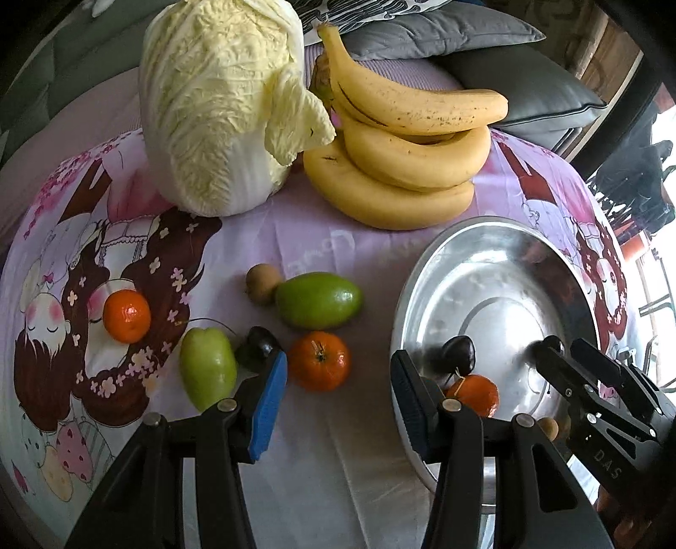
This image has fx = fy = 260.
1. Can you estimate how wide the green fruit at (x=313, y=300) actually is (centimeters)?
The green fruit at (x=313, y=300): about 3.6 centimeters.
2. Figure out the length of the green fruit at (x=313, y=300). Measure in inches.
About 2.1 inches, I think.
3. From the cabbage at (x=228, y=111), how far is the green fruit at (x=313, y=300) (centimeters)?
That's roughly 11.6 centimeters.
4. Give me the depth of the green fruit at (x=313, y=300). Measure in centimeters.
I'd estimate 15.2 centimeters.
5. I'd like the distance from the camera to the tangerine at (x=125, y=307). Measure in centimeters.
It's about 13.8 centimeters away.
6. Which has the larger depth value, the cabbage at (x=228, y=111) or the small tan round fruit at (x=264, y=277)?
Looks like the small tan round fruit.
